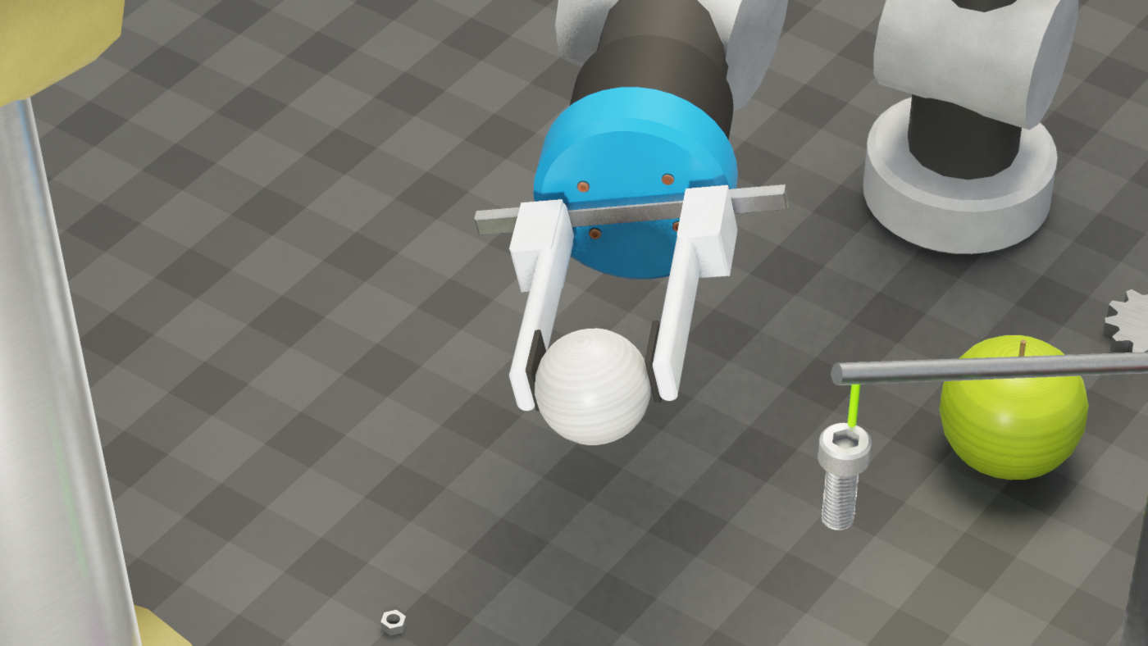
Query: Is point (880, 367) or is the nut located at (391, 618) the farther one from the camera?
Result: the nut located at (391, 618)
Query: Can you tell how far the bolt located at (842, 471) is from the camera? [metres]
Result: 1.19 m
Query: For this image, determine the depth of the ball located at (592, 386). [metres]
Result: 1.21 m
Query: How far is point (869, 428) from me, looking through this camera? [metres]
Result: 1.56 m
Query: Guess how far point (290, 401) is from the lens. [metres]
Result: 1.57 m
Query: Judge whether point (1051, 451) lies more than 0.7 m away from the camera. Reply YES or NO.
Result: YES
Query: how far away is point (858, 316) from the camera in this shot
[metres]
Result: 1.62 m
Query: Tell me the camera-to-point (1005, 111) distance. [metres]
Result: 1.59 m
